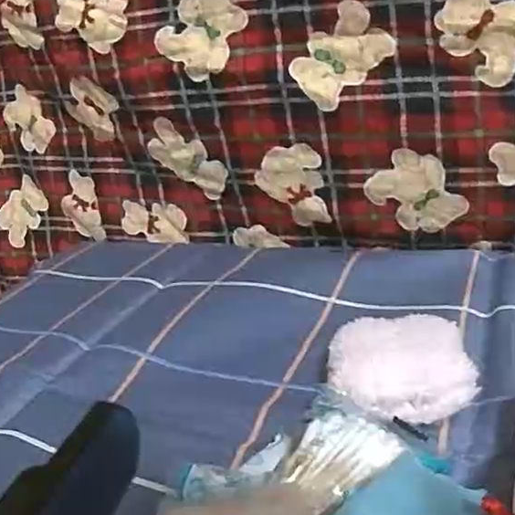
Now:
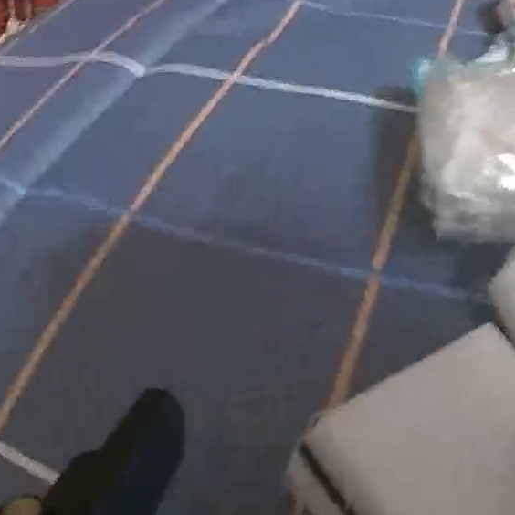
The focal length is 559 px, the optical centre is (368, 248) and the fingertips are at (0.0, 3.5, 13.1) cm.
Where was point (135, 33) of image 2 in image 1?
out of view
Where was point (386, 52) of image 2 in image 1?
[206, 423]
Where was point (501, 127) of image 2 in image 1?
out of view
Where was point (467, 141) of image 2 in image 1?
out of view
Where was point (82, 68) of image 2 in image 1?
out of view
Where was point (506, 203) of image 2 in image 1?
out of view
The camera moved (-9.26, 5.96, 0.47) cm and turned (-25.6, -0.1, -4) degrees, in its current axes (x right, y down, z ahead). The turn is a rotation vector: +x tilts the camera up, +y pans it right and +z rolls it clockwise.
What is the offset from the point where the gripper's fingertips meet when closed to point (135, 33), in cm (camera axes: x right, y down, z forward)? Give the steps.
Match in image 1: out of view, so can't triangulate
Depth ~ 28.1 cm
Right of the camera ~ -13.2 cm
Down from the camera ~ -12.2 cm
Offset = (right, down, depth) - fingertips = (-13.2, -12.2, 28.1) - (0.0, 3.5, 13.1) = (-13.2, -15.7, 15.0) cm
Would closing now pinch that exact spot? no
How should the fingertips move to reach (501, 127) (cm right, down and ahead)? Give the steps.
Match in image 1: out of view, so can't triangulate
Depth ~ 15.7 cm
Right of the camera ~ 3.9 cm
Down from the camera ~ -3.5 cm
Offset = (right, down, depth) - fingertips = (3.9, -3.5, 15.7) - (0.0, 3.5, 13.1) = (3.9, -7.0, 2.6) cm
Would closing now pinch that exact spot? no
